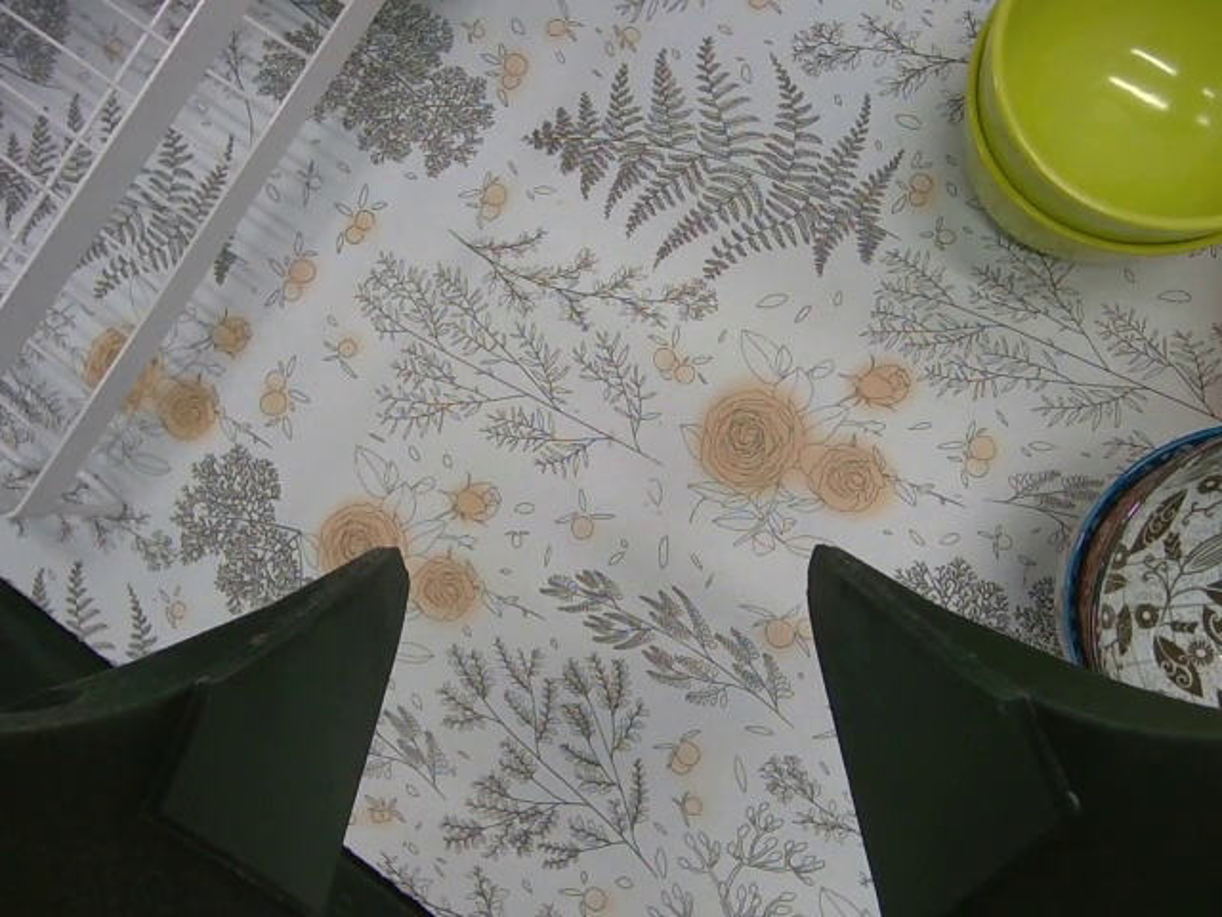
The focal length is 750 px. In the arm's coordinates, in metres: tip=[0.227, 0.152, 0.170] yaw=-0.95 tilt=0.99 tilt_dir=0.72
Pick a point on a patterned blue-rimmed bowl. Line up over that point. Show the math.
Patterned blue-rimmed bowl: at (1156, 575)
Spot straight below the gripper: (667, 558)
Offset right in the picture ≈ 0.168 m
Offset up in the picture ≈ -0.006 m
Picture right, in the arm's axes = (cos(yaw), sin(yaw)) = (cos(-0.95), sin(-0.95)) = (0.582, -0.813)
Picture up, in the arm's axes = (-sin(yaw), cos(yaw)) = (0.813, 0.582)
Move = offset right × picture right + offset up × picture up = 0.168 × (0.582, -0.813) + (-0.006) × (0.813, 0.582) = (0.093, -0.140) m
New position = tip + move = (0.227, 0.152) + (0.093, -0.140) = (0.320, 0.012) m
Length of the move = √(0.093² + (-0.140)²) = 0.168 m
Lined up to begin with (within 0.02 m)? 0.168 ≥ 0.02, so no
